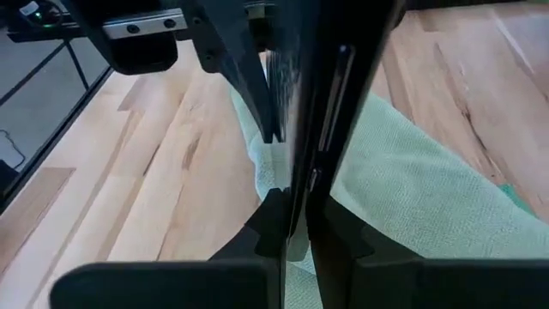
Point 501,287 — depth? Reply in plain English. 3.4 cm.
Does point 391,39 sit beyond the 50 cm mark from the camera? No.
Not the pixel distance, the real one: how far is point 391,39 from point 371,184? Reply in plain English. Roughly 24.4 cm.
